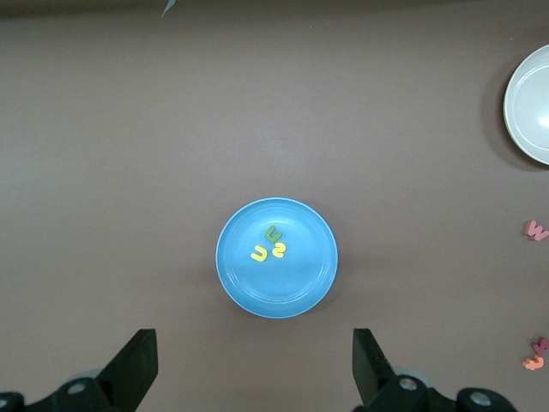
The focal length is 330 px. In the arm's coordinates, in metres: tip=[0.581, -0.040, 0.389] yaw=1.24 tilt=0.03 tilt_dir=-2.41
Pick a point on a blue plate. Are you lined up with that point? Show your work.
Blue plate: pixel (277, 248)
Spot straight below the gripper: (278, 230)
Gap right in the picture ~ -0.001 m
Gap up in the picture ~ -0.030 m
Picture right, in the arm's axes = (cos(yaw), sin(yaw)) = (cos(1.24), sin(1.24)) = (0.325, 0.946)
Picture up, in the arm's axes = (-sin(yaw), cos(yaw)) = (-0.946, 0.325)
Move = gap right * picture right + gap up * picture up = -0.001 * (0.325, 0.946) + (-0.030) * (-0.946, 0.325) = (0.028, -0.011) m
New position = tip + move = (0.581, -0.040) + (0.028, -0.011) = (0.609, -0.051) m
Distance to move = sqrt(0.028**2 + (-0.011)**2) = 0.030 m
Lined up (within 0.02 m)? 0.030 >= 0.02, so no
